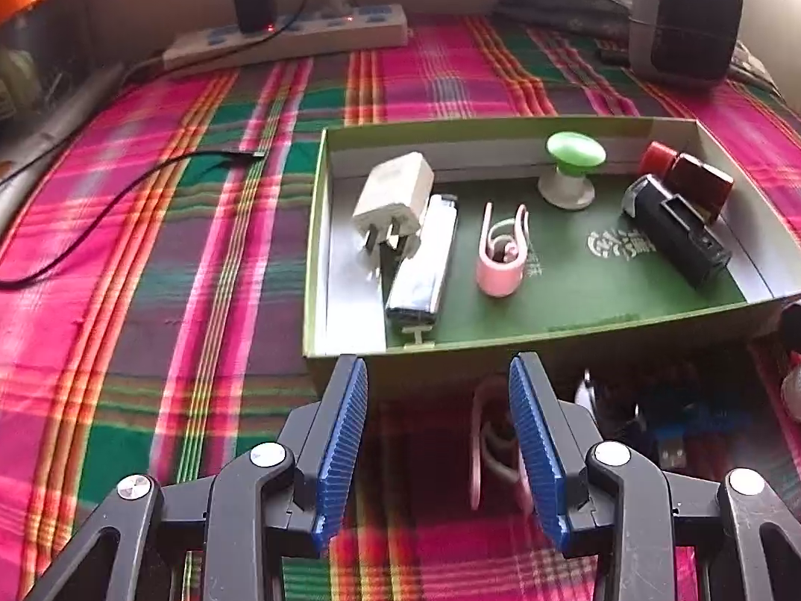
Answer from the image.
To shift a digital zoom from framing the red bottle at <690, 178> to framing the white plug, which horizontal direction must the view pan in the image, right or left? Format: JSON
Answer: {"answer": "left"}
Sweeping a vertical line from the image's left edge toward its right, would it reach the lighter before the red bottle at <690, 178>? Format: JSON
Answer: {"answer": "yes"}
Tap the lighter on its side farthest from the green-topped knob. Does it scoot left or right as the camera sees it? Format: JSON
Answer: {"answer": "right"}
Quick one: tapping the green-topped knob to move it nearer the white plug. left or right side, as seen in the image? Format: JSON
Answer: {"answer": "right"}
Looking from the bottom of the picture upward, is the pink clip seen earlier than the green-topped knob? Format: JSON
Answer: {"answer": "yes"}
Which image half, right or left, should the arm drop a lid in so it shares a side with the part of the plaid cloth at <153, 308>? Format: JSON
Answer: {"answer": "left"}
